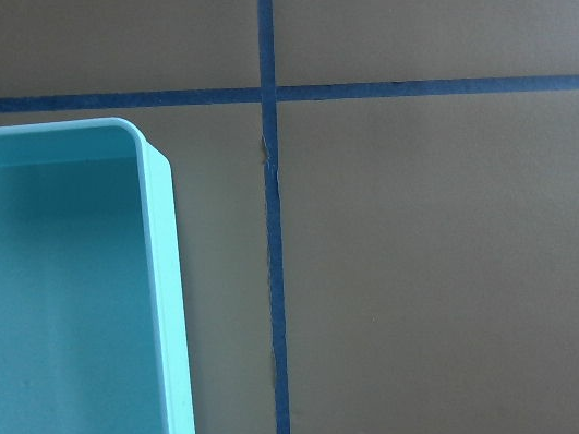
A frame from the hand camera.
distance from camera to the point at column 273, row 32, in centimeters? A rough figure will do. about 35 cm
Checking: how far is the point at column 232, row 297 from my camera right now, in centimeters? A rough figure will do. about 36 cm
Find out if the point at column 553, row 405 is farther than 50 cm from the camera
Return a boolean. false
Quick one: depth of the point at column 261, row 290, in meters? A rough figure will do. about 0.36 m
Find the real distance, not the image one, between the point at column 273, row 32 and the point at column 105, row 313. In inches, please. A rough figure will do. about 9 in
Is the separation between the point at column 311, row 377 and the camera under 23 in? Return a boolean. true
